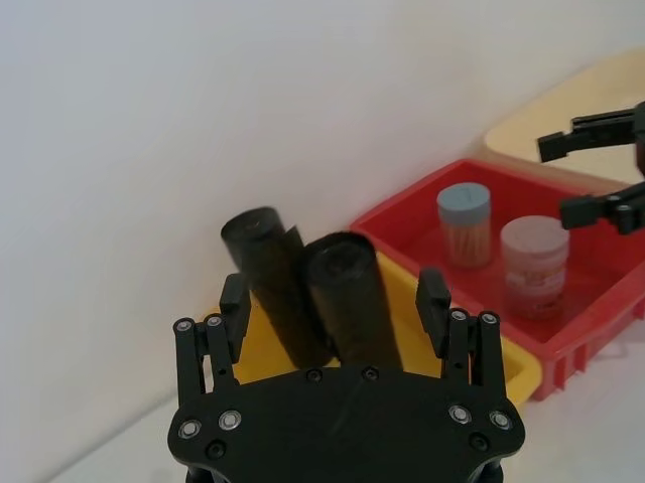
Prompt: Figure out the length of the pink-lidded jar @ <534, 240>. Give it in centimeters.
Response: 9.0 centimeters end to end.

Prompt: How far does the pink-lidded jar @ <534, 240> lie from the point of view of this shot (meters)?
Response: 0.315 meters or so.

